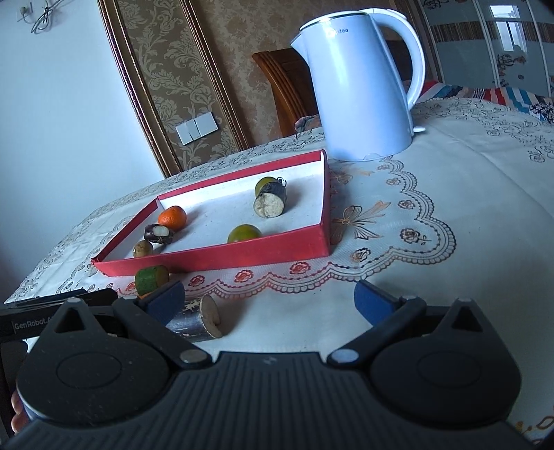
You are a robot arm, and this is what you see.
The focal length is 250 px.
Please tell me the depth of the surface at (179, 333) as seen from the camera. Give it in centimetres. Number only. 16.4
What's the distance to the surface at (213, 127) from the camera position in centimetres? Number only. 107.2
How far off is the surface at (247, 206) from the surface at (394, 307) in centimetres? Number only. 27.9
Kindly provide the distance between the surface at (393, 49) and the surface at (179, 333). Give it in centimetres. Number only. 236.2
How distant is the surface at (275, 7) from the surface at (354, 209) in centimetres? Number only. 149.3
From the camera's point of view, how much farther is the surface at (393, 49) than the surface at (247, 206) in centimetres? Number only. 127.1
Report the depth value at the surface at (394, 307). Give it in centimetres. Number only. 8.8
